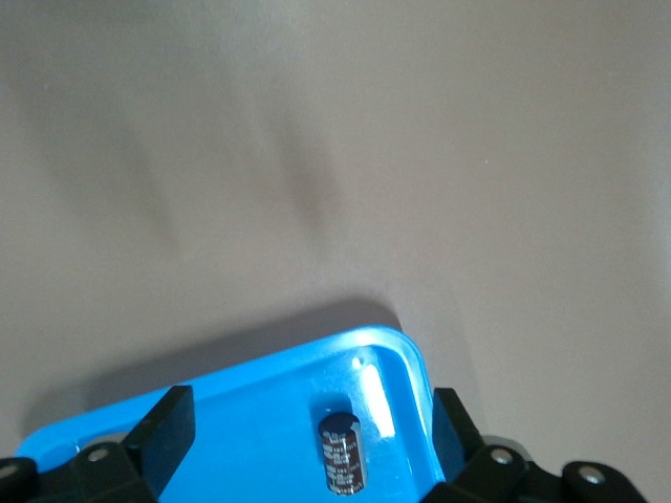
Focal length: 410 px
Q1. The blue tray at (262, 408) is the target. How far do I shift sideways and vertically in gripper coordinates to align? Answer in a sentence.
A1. It's 4.3 cm to the left and 5.5 cm down in the gripper's frame.

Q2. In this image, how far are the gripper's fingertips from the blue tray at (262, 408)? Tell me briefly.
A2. That's about 13.6 cm.

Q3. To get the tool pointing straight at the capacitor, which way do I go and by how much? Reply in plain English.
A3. 1.2 cm to the right and 6.4 cm down to line up with the capacitor.

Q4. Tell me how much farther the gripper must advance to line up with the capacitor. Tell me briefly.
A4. Looks like 10.4 cm.

